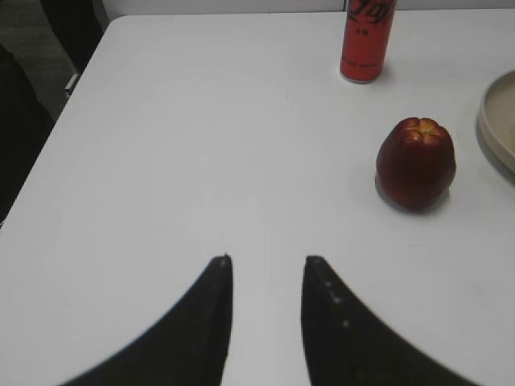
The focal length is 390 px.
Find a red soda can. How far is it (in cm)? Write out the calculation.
Location: (367, 38)
Opposite edges: (344, 37), (388, 42)
Apparent size = √((388 − 344)² + (42 − 37)²) = 44 px
True size ≈ 5.2 cm
Depth = focal length × true size ÷ apparent size = 390 × 5.2 ÷ 44 = 46.1 cm
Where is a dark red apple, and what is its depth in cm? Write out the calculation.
Location: (416, 162)
Opposite edges: (413, 212), (418, 117)
Apparent size = √((418 − 413)² + (212 − 117)²) = 95 px
True size ≈ 9.0 cm
Depth = focal length × true size ÷ apparent size = 390 × 9.0 ÷ 95 = 36.9 cm
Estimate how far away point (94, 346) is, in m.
0.31
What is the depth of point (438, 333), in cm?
31.6
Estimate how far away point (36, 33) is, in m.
2.06
